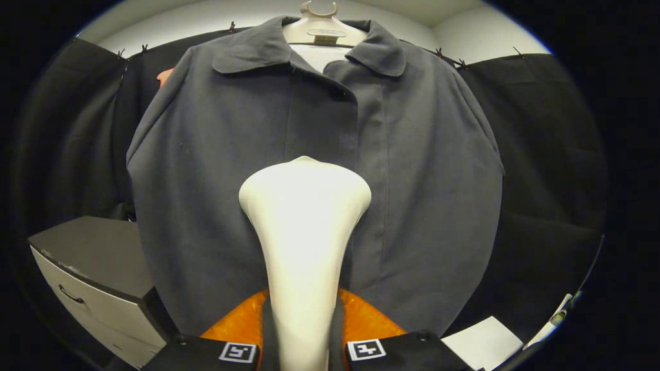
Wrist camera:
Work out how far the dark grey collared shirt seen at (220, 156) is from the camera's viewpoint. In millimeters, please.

Somewhere near 181 millimeters.

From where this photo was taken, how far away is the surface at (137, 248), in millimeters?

Looks like 280 millimeters.

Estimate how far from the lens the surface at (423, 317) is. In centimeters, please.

The camera is 19.3 centimeters from the surface at (423, 317).

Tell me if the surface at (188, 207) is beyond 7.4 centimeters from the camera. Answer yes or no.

Yes

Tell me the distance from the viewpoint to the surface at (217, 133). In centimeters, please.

Looks like 18.4 centimeters.

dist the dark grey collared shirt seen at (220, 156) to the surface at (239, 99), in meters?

~0.074 meters

